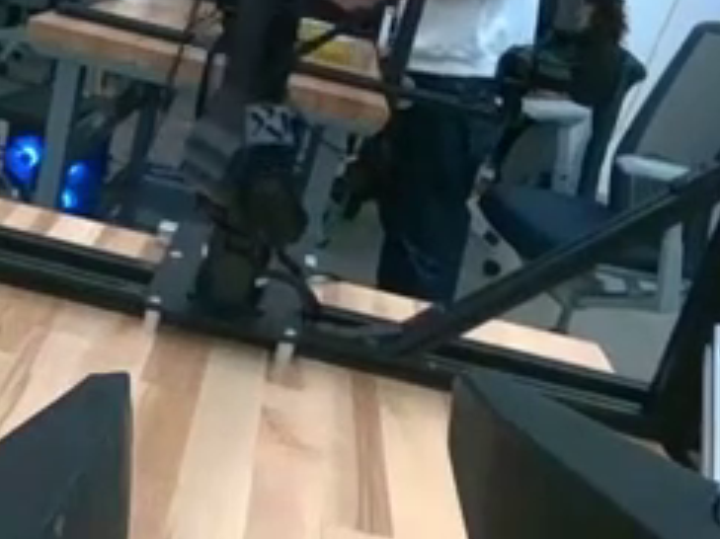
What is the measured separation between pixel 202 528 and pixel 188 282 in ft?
0.957

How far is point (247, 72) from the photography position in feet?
2.205

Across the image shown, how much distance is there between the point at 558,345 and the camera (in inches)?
36.01

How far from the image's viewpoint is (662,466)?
85 millimetres

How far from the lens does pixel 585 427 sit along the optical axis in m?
0.093

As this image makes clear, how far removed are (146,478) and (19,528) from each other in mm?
512

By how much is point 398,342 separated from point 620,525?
706 mm

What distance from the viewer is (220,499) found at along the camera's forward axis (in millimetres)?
560

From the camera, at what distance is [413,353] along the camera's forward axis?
2.570ft

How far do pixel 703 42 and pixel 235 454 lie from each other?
225.9 cm

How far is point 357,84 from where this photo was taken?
6.668ft

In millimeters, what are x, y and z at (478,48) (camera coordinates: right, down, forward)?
(246, -476, 2123)

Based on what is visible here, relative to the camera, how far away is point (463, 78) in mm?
2159

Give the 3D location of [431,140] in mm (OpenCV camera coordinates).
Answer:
(151, -292, 2222)

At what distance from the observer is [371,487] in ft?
2.032

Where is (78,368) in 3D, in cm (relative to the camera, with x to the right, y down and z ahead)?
(-19.7, 6.9, 65.0)

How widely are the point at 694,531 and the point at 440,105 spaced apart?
2135 millimetres
